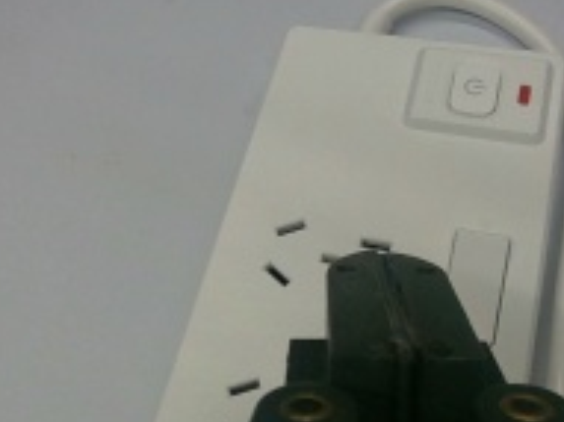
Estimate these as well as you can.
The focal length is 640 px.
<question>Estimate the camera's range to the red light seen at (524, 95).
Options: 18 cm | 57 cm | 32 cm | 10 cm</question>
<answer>18 cm</answer>
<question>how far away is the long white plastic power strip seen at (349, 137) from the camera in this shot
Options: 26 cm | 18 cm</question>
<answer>18 cm</answer>
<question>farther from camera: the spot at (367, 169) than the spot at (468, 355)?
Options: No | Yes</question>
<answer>Yes</answer>
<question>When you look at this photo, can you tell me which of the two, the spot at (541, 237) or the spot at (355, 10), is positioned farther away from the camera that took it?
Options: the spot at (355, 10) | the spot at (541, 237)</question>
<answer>the spot at (355, 10)</answer>
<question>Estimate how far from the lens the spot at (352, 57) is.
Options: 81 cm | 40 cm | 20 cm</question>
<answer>20 cm</answer>
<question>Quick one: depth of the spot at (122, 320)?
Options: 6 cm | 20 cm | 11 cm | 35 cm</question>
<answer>20 cm</answer>
